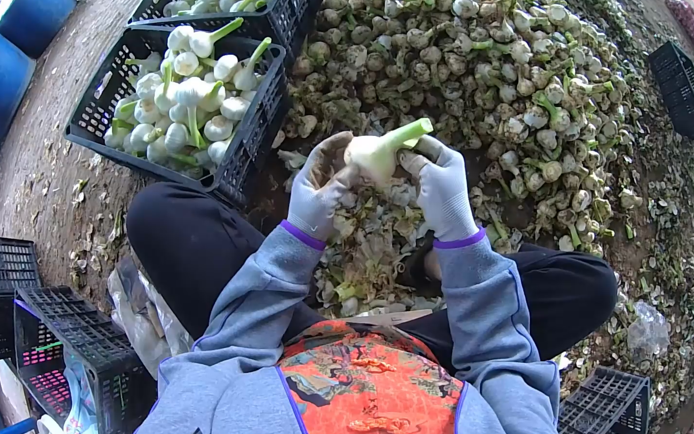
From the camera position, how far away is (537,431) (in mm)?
178

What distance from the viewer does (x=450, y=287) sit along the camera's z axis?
35.1 cm

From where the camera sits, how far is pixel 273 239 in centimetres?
35.2

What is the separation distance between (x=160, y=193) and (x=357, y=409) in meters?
0.35

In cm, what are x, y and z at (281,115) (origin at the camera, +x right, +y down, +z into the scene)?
(-16.2, -25.7, 70.7)

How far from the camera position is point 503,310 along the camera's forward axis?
0.31 metres

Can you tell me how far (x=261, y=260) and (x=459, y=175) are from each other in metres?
0.25

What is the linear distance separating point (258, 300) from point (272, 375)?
4.68 inches

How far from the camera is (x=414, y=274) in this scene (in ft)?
2.32

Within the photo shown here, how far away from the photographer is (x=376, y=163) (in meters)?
0.35

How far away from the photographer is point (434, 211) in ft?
1.09

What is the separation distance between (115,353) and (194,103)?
59.0 cm

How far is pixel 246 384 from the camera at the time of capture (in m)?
0.23

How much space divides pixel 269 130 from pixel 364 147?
40.1 cm

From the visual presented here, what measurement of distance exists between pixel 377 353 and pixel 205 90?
49.8cm

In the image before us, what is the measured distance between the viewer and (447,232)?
337 millimetres

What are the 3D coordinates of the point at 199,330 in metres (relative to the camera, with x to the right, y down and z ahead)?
(-0.220, 0.162, 0.380)

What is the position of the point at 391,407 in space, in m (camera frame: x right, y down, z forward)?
(0.039, 0.163, 0.219)
